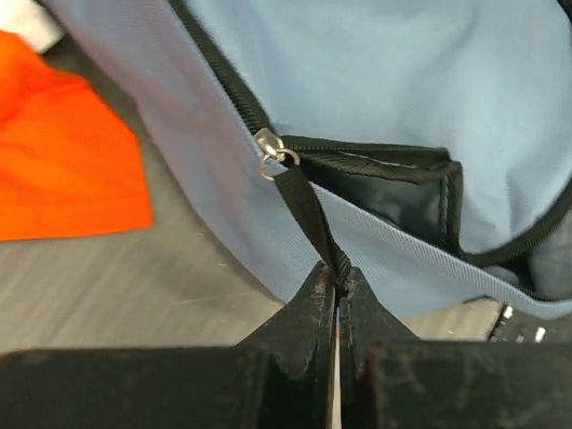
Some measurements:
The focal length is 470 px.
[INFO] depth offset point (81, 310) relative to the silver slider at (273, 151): 12.2 cm
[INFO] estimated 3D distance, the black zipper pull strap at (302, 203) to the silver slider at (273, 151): 2.3 cm
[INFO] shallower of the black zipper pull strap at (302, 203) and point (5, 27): the black zipper pull strap at (302, 203)
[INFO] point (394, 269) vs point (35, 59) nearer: point (394, 269)
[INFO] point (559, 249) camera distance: 25.2 cm
